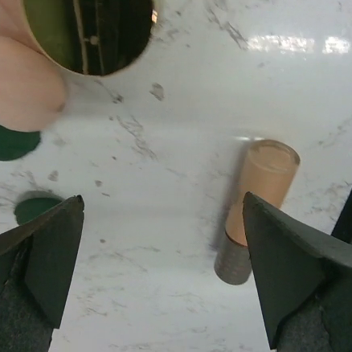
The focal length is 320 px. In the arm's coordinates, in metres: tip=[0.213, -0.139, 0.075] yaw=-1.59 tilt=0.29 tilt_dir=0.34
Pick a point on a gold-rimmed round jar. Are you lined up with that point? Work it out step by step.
Gold-rimmed round jar: at (89, 14)
Spot straight below the gripper: (174, 129)
Error right in the picture ≈ -0.031 m
Error up in the picture ≈ 0.077 m
Picture right, in the arm's axes = (cos(yaw), sin(yaw)) = (cos(-1.59), sin(-1.59)) = (-0.019, -1.000)
Picture up, in the arm's axes = (-sin(yaw), cos(yaw)) = (1.000, -0.019)
Move = error right × picture right + error up × picture up = -0.031 × (-0.019, -1.000) + 0.077 × (1.000, -0.019) = (0.078, 0.030) m
Goal = tip + move = (0.213, -0.139) + (0.078, 0.030) = (0.291, -0.109) m
Length of the move = √(0.078² + 0.030²) = 0.084 m
Lined up (within 0.02 m)? 0.084 ≥ 0.02, so no
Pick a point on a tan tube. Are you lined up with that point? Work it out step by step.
Tan tube: at (263, 187)
Spot straight below the gripper: (174, 129)
Error right in the picture ≈ 0.056 m
Error up in the picture ≈ -0.023 m
Picture right, in the arm's axes = (cos(yaw), sin(yaw)) = (cos(-1.59), sin(-1.59)) = (-0.019, -1.000)
Picture up, in the arm's axes = (-sin(yaw), cos(yaw)) = (1.000, -0.019)
Move = error right × picture right + error up × picture up = 0.056 × (-0.019, -1.000) + (-0.023) × (1.000, -0.019) = (-0.024, -0.056) m
Goal = tip + move = (0.213, -0.139) + (-0.024, -0.056) = (0.189, -0.195) m
Length of the move = √((-0.024)² + (-0.056)²) = 0.061 m
Lined up (within 0.02 m)? 0.061 ≥ 0.02, so no
